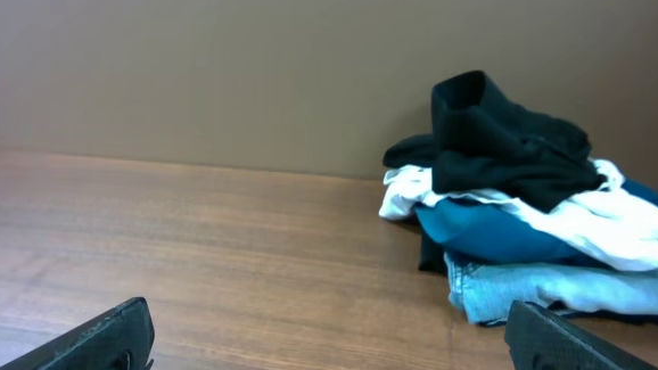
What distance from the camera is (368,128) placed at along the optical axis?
0.596 metres

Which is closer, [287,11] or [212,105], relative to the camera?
[287,11]

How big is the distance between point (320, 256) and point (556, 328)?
1.247ft

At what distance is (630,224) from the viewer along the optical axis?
31.4cm

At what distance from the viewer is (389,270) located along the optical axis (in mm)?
426

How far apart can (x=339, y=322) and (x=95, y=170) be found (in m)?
0.554

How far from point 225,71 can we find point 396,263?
0.399 meters

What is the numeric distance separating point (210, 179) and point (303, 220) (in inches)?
8.34

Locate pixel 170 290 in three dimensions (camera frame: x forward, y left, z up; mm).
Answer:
(393, 167, -112)

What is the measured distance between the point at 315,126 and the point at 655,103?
0.493 meters

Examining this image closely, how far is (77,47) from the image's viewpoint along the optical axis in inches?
24.25

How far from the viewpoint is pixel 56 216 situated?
0.523 metres

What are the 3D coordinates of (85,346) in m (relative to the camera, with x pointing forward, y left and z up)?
(0.070, 0.046, -0.030)

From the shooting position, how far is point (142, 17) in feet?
1.879

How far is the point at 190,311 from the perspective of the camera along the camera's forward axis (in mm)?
367

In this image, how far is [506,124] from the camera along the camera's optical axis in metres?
0.412

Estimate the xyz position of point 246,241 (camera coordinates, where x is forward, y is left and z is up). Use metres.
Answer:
(0.473, 0.105, -0.072)

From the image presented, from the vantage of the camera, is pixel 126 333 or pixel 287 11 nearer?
pixel 126 333

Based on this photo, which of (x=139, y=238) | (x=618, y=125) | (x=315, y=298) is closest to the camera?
(x=315, y=298)

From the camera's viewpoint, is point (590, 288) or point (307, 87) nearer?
point (590, 288)

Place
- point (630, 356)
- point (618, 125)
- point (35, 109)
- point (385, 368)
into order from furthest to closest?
1. point (35, 109)
2. point (618, 125)
3. point (385, 368)
4. point (630, 356)

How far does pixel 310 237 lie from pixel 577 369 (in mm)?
423

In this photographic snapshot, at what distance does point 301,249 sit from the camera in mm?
459
